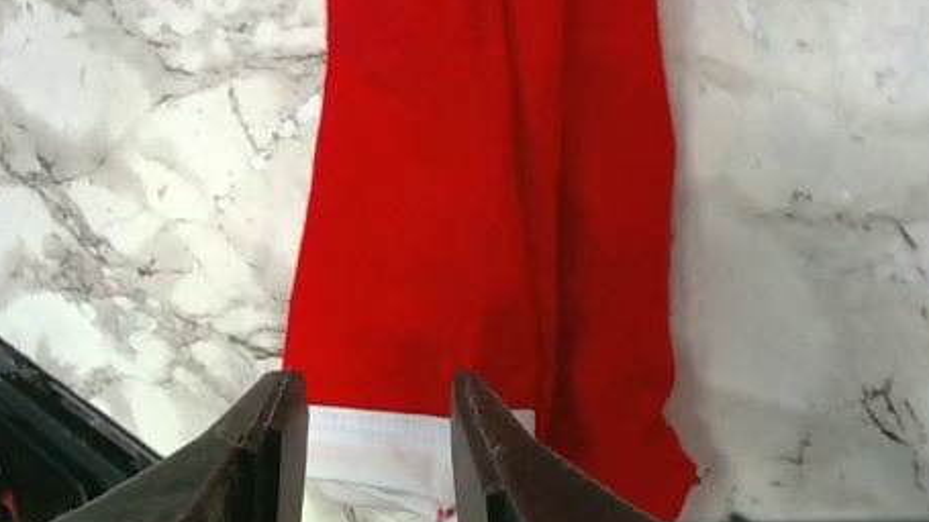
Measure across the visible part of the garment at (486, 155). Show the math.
Physical size: about 8.9 cm
Opposite edges: (316, 166), (670, 145)
Apparent size = sqrt((670 - 316)^2 + (166 - 145)^2) = 355 px
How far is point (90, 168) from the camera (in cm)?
33.8
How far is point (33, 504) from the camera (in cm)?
40.5
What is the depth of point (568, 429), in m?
0.185
